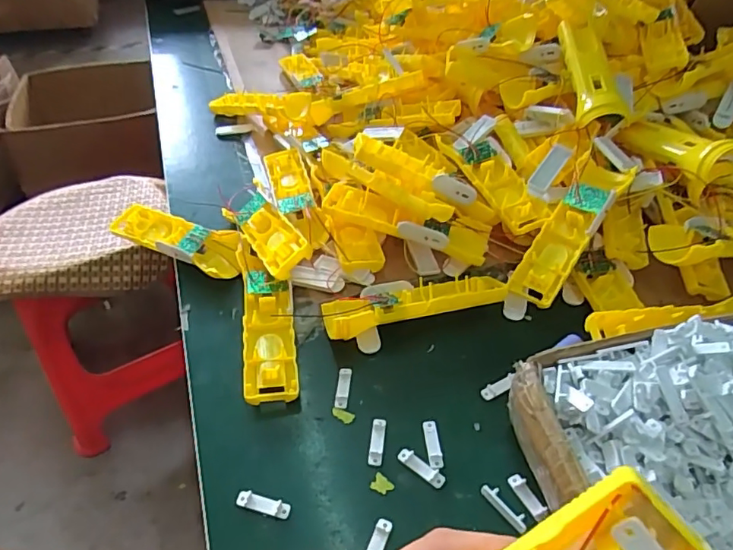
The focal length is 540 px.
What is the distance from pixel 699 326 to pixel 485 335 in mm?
167

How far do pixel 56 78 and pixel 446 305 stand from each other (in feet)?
5.372

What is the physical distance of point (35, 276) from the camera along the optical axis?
937mm

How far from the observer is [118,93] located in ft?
5.417

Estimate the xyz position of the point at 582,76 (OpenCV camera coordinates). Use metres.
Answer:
(0.234, -0.215, 0.583)

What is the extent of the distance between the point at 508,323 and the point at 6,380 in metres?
1.323

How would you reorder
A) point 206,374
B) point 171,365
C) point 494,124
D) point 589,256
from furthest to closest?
point 171,365, point 494,124, point 589,256, point 206,374

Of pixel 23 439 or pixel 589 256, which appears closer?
pixel 589 256

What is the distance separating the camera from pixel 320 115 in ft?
2.338

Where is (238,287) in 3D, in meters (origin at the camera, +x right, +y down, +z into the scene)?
(-0.124, 0.012, 0.521)

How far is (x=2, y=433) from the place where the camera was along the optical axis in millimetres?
1224

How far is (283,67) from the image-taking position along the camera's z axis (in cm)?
84.6

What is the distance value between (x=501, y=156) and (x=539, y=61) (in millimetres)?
158

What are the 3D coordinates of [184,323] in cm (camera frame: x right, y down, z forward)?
(-16.5, 4.5, 49.1)

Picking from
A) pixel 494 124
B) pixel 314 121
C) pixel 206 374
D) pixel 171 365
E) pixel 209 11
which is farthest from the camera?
pixel 171 365

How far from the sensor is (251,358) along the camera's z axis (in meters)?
0.443

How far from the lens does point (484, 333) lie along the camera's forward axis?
1.612ft

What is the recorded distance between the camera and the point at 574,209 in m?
0.504

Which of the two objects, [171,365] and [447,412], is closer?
[447,412]

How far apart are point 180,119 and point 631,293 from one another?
63.3 centimetres

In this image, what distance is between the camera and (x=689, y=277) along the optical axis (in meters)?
0.493

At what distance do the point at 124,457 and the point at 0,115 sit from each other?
3.195 feet
